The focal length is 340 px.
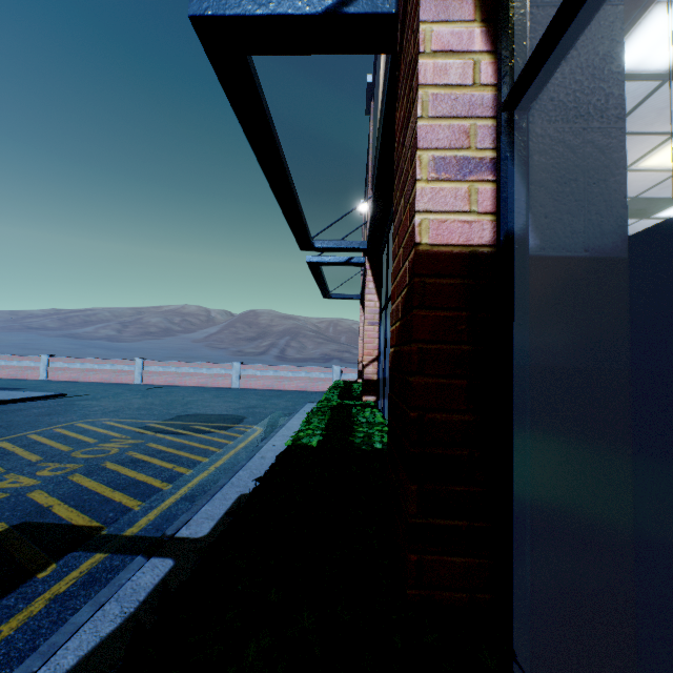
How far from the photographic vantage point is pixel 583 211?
113cm

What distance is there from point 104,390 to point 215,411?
28.1 feet

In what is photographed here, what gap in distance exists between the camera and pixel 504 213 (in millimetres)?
1102

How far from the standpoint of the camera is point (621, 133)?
1.14 meters

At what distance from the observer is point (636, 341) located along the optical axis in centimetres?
107

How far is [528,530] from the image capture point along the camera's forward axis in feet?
3.40

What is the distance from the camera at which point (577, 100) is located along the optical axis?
116 centimetres

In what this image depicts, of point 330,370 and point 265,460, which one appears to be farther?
point 330,370

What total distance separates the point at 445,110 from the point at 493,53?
269mm

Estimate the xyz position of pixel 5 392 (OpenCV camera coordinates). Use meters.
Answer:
(-13.24, 2.25, 13.47)

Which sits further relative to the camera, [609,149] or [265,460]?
[265,460]

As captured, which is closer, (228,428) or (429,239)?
(429,239)

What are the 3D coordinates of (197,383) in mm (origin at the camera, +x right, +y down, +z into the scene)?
(-8385, 2816, 20250)

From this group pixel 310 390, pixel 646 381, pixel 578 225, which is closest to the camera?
pixel 646 381

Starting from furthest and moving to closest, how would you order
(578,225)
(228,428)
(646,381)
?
(228,428), (578,225), (646,381)

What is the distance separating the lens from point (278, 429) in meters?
8.54

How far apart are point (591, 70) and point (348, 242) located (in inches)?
199

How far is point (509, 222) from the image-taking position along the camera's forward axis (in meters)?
1.09

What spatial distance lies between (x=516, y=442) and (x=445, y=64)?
1308 millimetres

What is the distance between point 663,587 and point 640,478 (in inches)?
11.2

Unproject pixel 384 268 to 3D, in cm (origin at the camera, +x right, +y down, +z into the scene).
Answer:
(89, -126, 625)

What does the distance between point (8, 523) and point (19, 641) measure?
217cm

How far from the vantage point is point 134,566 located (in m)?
2.92
